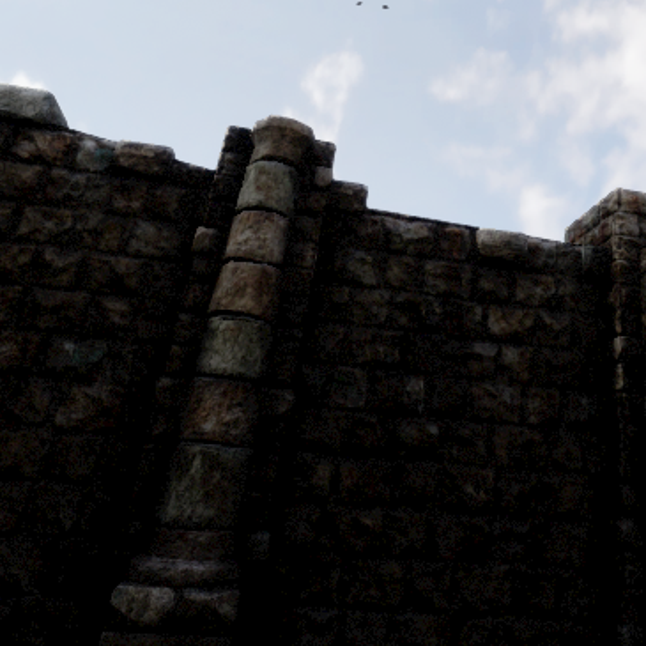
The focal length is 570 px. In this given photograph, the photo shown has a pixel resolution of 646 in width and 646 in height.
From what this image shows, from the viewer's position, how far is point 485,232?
683 centimetres

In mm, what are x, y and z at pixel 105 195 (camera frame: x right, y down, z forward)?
(-2454, -1482, 6571)

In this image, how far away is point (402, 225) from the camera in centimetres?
686

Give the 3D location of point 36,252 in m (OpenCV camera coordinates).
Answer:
(-3.06, -0.80, 6.32)

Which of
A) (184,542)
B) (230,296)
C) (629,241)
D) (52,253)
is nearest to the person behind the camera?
(184,542)

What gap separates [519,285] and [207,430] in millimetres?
4010

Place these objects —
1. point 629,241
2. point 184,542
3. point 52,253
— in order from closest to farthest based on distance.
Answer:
point 184,542
point 52,253
point 629,241

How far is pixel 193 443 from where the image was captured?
5434 millimetres

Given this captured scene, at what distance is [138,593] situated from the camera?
4876 mm

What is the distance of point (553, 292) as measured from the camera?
6.82 meters

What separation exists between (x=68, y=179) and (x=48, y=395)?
2423mm

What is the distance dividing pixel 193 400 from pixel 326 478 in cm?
161

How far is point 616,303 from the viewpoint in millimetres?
6597

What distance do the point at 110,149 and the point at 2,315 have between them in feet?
7.19

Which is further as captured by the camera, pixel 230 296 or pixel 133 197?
pixel 133 197

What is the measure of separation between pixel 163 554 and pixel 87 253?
3.23 meters

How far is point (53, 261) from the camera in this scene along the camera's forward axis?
632 cm

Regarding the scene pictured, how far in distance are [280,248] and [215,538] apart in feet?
9.45

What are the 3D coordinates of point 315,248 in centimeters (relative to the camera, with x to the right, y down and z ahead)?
(-7, -87, 639)

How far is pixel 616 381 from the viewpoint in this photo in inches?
251

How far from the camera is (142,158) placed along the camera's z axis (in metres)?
6.64

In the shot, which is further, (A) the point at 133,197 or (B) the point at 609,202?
(B) the point at 609,202

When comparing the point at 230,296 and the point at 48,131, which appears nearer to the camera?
the point at 230,296
